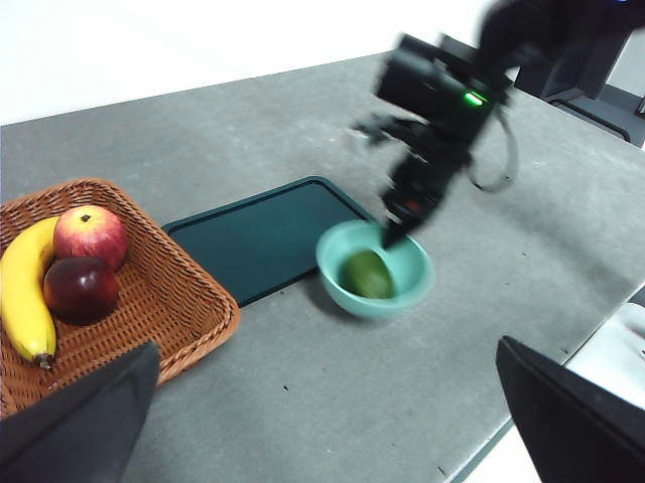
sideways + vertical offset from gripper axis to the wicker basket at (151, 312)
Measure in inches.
To line the gripper up with the wicker basket at (151, 312) in its own frame, it should move 7.3 in to the left and 6.5 in down.
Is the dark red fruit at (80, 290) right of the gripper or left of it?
Left, judging by the image.
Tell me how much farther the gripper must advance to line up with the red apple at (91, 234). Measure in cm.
32.7 cm in the pointing direction.
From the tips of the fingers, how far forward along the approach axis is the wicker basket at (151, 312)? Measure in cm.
Approx. 31.4 cm.
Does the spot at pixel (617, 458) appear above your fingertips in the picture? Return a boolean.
False.
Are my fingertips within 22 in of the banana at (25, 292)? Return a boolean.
True
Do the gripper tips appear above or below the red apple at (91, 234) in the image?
The gripper tips appear below the red apple at (91, 234) in the image.
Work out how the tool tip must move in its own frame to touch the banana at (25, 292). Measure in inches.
The fingertips will meet the banana at (25, 292) after a gripper-frame move of 11.1 in to the left, 4.8 in down and 10.9 in forward.
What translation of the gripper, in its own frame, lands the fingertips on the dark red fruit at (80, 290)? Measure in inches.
Move 9.1 in to the left, 4.7 in down and 10.9 in forward.
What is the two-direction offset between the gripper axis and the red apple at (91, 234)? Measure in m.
In the gripper's own frame, pointing the fingers straight at the red apple at (91, 234) calls for a shift of 0.239 m to the left and 0.083 m down.
